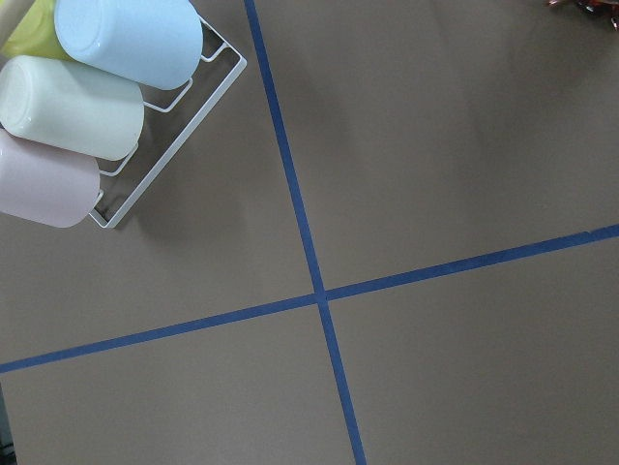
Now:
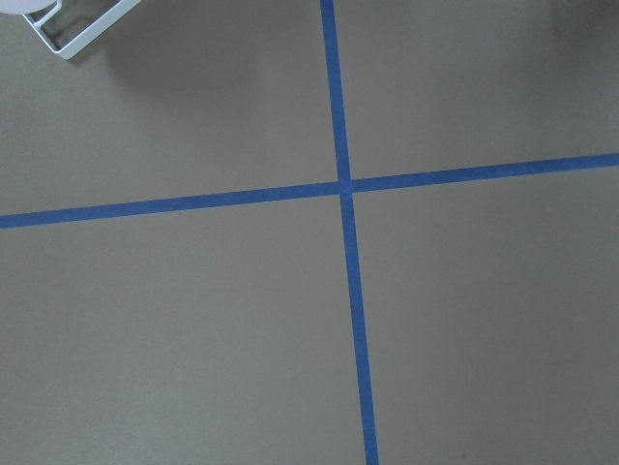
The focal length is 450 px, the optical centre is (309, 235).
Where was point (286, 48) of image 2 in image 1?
[261, 195]
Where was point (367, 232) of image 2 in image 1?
[343, 331]
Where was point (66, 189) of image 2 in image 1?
[123, 320]
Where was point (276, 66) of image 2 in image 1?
[255, 209]
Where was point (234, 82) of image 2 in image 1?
[227, 226]
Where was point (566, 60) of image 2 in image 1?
[493, 165]
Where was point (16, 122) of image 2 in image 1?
[87, 276]
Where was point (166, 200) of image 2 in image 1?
[191, 321]
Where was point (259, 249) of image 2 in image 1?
[262, 353]
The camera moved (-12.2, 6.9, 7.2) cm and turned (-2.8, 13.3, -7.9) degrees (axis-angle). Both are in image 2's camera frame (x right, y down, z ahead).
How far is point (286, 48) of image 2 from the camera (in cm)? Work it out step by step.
Match in image 1: (261, 195)
Lens distortion: small
Without the rotation = (261, 195) rotated by (2.8, -13.3, 7.9) degrees = (158, 156)
Parallax in x = 158 - 286 = -128 px
Pixels from centre = 158 - 309 = -151 px
Depth = (focal length * move right - pixels from centre * move ahead) / parallax = (450 * (-12.2) - (-151) * 7.2) / (-128) = (-5490 - (-1087.2)) / (-128) = -4402.8 / (-128) = 34.4 cm
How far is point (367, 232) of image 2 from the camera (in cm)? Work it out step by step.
Match in image 1: (343, 331)
Lens distortion: small
Without the rotation = (343, 331) rotated by (2.8, -13.3, 7.9) degrees = (226, 306)
Parallax in x = 226 - 367 = -141 px
Pixels from centre = 226 - 309 = -83 px
Depth = (focal length * move right - pixels from centre * move ahead) / parallax = (450 * (-12.2) - (-83) * 7.2) / (-141) = (-5490 - (-597.6)) / (-141) = -4892.4 / (-141) = 34.7 cm
